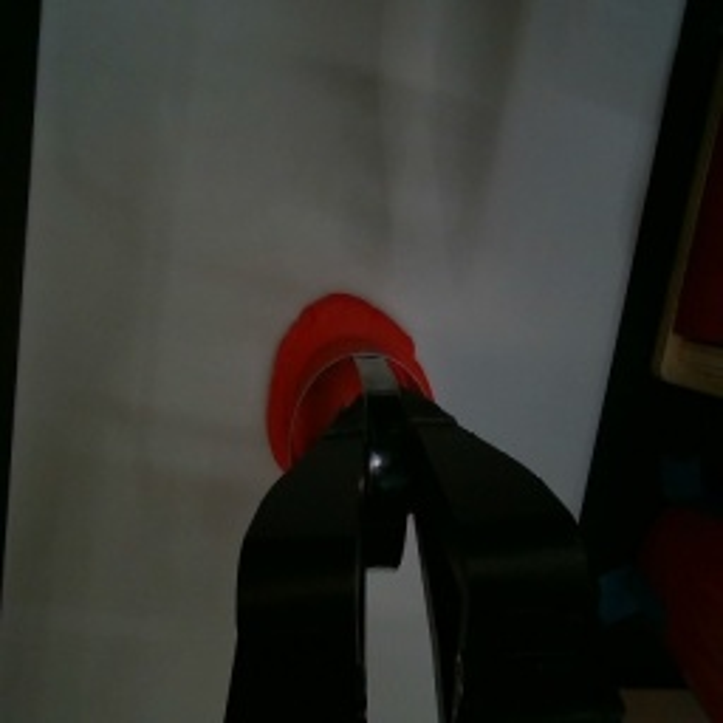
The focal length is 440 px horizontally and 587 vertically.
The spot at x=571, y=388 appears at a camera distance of 9.1in.
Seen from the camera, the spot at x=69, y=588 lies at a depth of 8.1in.
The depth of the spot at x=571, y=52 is 8.2in.
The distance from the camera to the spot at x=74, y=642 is 8.2in.
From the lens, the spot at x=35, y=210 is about 7.2in away.
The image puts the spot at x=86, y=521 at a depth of 8.0in.
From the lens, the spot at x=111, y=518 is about 8.1in away.
